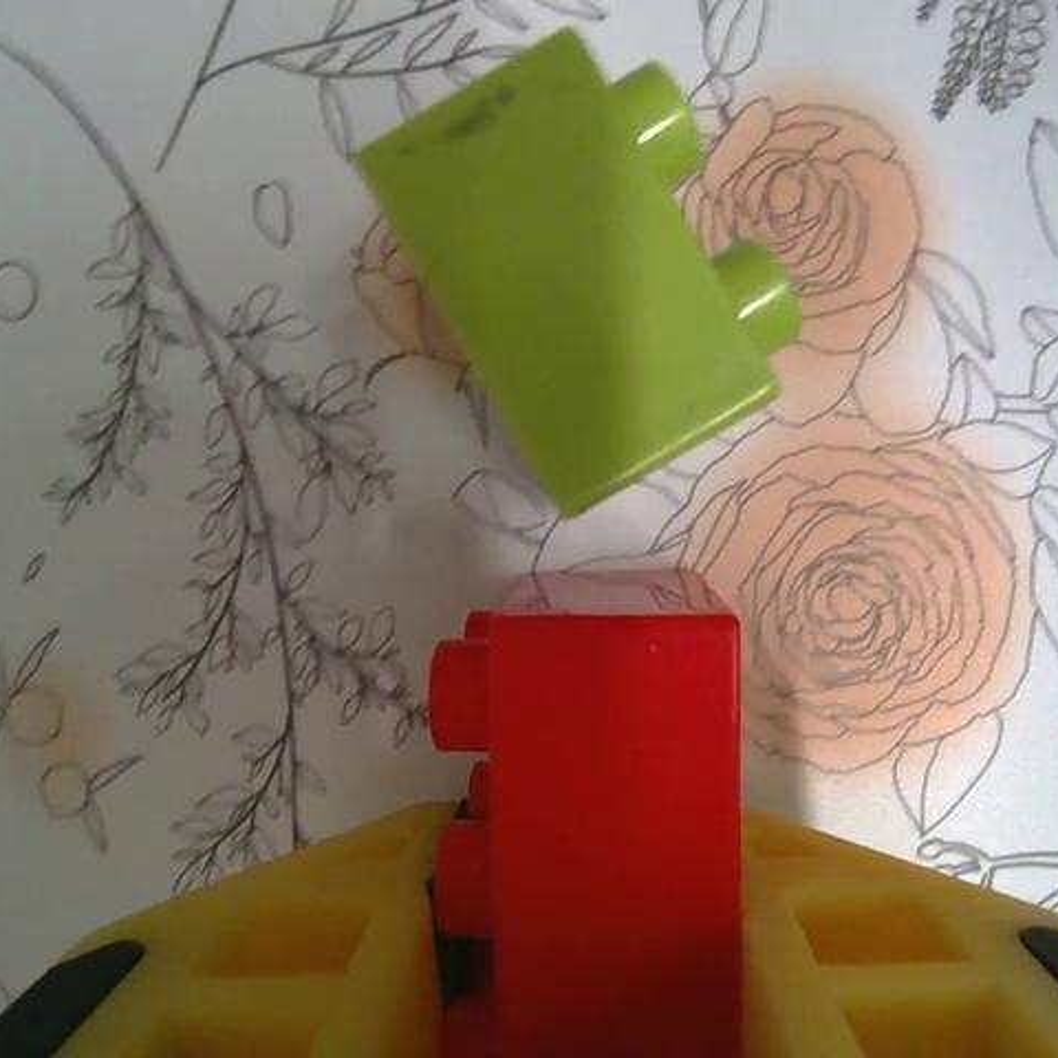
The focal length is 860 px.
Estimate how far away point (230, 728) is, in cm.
9.7
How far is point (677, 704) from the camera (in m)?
0.065
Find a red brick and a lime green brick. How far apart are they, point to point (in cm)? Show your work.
Red brick: at (600, 816), depth ≈ 6.5 cm
Lime green brick: at (567, 265), depth ≈ 6.3 cm
Difference in the image plane ≈ 4.1 cm
Depth difference = 6.5 − 6.3 = 0.2 cm
Distance = √(difference in the image plane² + depth difference²) = √(4.1² + 0.2²) = 4.1 cm
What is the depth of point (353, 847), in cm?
7.9
